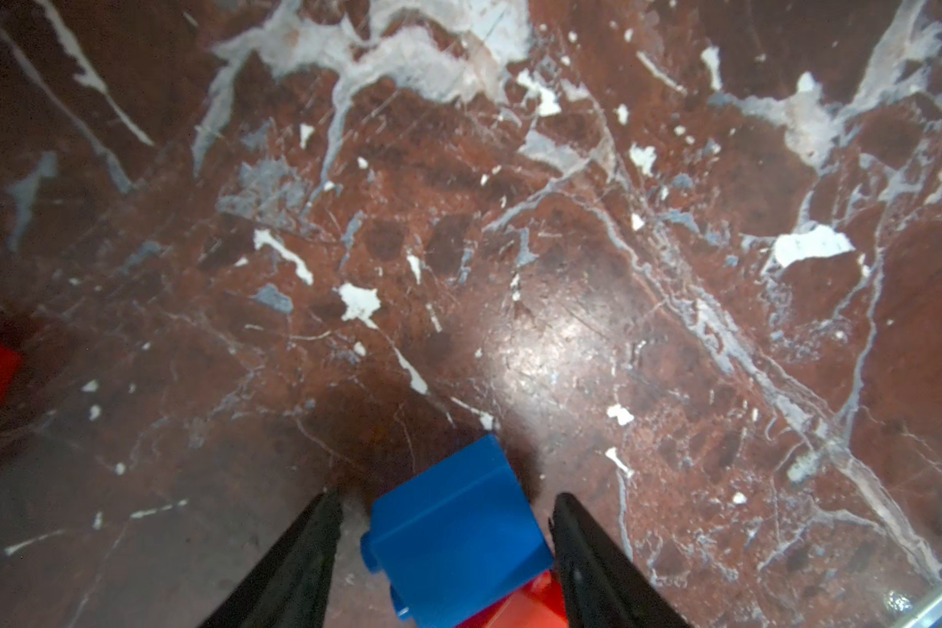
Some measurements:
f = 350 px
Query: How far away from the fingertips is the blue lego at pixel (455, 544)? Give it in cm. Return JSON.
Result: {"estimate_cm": 1.0}
